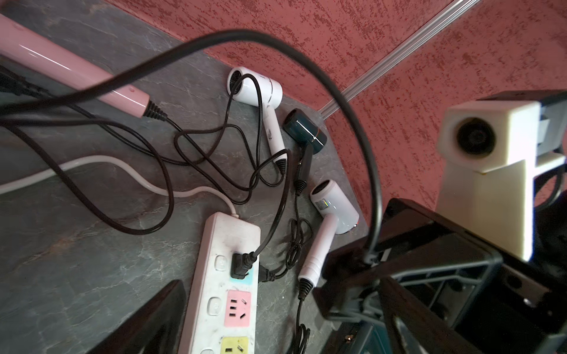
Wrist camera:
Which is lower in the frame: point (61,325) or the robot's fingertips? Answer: Point (61,325) is lower in the frame.
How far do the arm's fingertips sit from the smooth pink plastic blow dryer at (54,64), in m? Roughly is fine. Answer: Roughly 0.29 m.
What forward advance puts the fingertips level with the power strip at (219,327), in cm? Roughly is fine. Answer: Around 6 cm forward.
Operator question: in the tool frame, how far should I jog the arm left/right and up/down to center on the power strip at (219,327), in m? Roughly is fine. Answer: Go 0.07 m left and 0.14 m down.
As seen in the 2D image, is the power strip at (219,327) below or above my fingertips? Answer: In the 2D image, the power strip at (219,327) is below the fingertips.
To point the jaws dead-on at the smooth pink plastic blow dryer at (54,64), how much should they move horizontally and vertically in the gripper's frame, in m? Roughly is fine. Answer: Move 0.23 m left and 0.09 m up.
